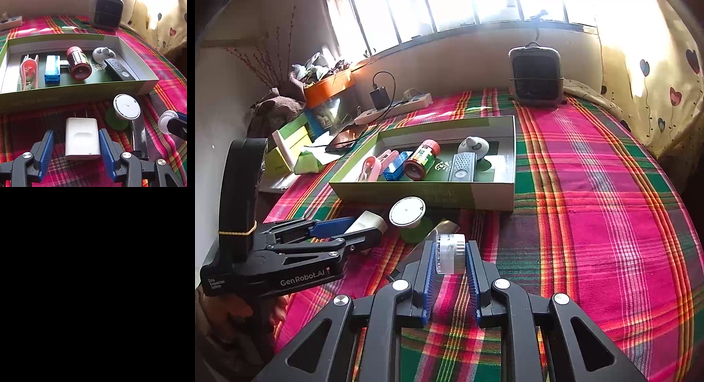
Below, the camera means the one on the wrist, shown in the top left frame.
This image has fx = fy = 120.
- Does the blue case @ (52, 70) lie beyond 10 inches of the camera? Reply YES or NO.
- NO
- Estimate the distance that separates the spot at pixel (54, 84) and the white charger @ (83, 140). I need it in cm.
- Looks like 9.5 centimeters.
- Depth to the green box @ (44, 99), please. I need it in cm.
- 12.2 centimeters or so.
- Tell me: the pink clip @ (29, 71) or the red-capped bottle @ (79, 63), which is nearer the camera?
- The pink clip is in front.
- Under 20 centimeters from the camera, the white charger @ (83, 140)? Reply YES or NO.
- YES
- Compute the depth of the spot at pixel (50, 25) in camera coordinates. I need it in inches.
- That's 13.7 inches.
